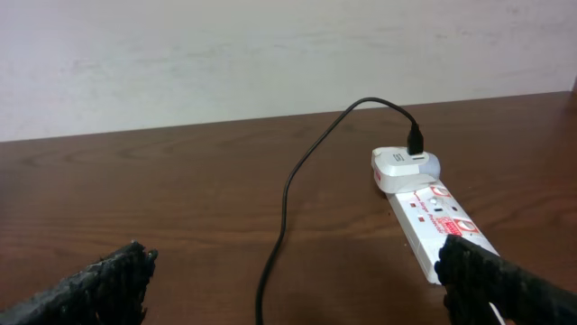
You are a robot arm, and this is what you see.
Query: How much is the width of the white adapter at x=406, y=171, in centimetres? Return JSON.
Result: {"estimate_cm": 7.1}
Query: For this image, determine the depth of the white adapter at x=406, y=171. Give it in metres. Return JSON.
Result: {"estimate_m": 0.324}
